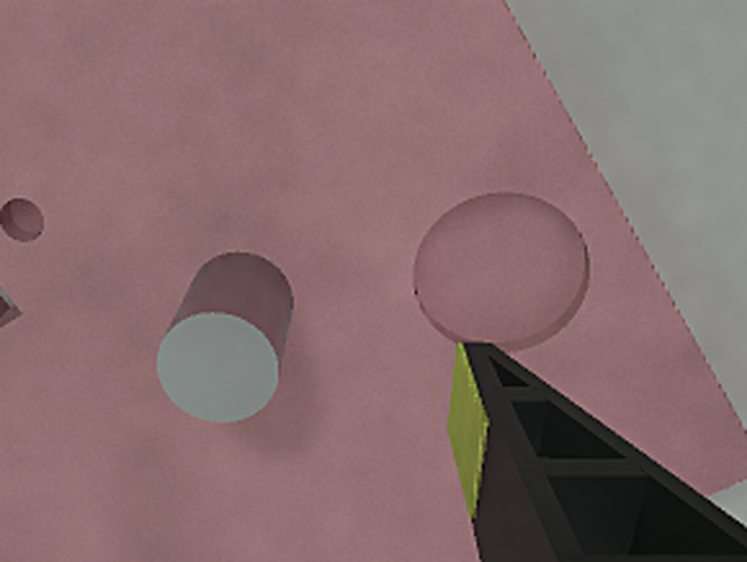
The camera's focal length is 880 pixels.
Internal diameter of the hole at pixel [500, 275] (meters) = 0.039
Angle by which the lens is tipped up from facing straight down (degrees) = 23
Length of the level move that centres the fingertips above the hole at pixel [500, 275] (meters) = 0.054
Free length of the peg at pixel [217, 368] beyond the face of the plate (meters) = 0.033
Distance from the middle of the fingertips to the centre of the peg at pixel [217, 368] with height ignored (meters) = 0.012
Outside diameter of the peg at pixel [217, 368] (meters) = 0.024
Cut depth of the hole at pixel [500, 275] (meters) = 0.005
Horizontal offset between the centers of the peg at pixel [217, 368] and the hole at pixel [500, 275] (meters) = 0.059
